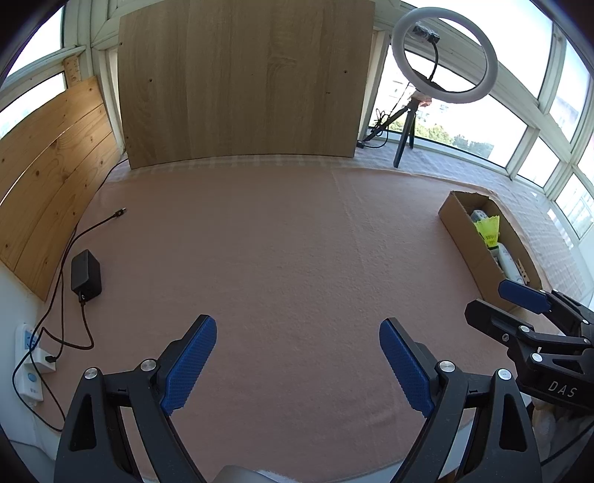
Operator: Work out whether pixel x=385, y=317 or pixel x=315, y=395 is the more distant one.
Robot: Pixel x=385, y=317
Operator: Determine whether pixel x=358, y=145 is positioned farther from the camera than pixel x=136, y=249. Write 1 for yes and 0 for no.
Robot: 1
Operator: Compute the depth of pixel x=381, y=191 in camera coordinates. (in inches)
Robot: 17.2 in
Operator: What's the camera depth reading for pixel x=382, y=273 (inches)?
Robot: 12.5 in
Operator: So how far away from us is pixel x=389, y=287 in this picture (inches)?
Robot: 12.0 in
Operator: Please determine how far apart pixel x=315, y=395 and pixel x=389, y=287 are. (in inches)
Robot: 7.0 in
